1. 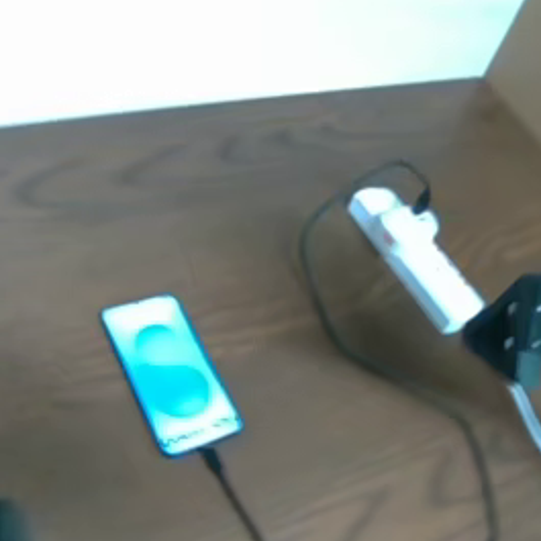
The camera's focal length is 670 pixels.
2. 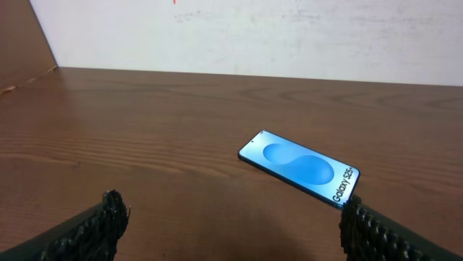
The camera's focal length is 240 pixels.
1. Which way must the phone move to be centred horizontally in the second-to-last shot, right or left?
right
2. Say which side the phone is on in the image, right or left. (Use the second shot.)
right
